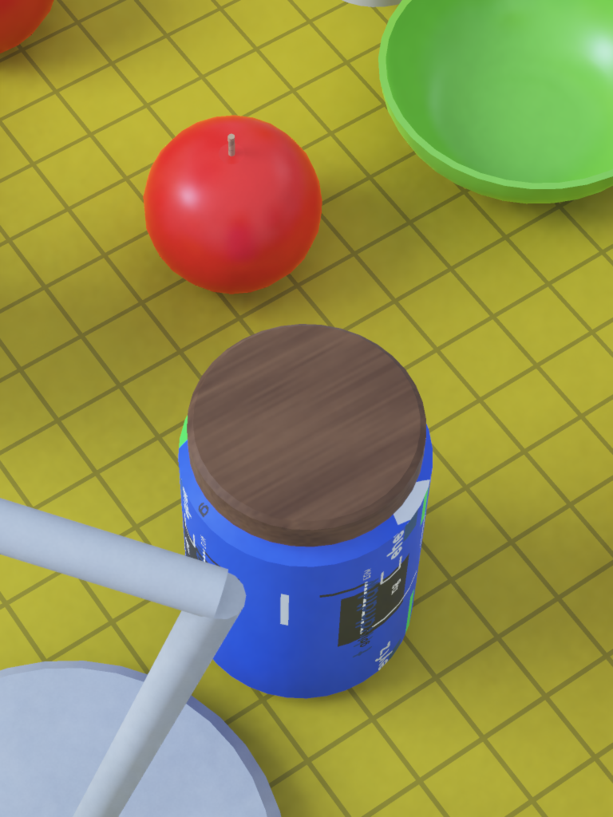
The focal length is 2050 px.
- Tell me which of the jar @ (308,503) and pixel (122,369) sits nearer to the lens.
- the jar @ (308,503)
- Distance of the jar @ (308,503) relative to pixel (203,376)?
- approx. 5.6 centimetres
- Give the depth of the bowl @ (505,93) relative to the camera.
- approx. 85.8 centimetres
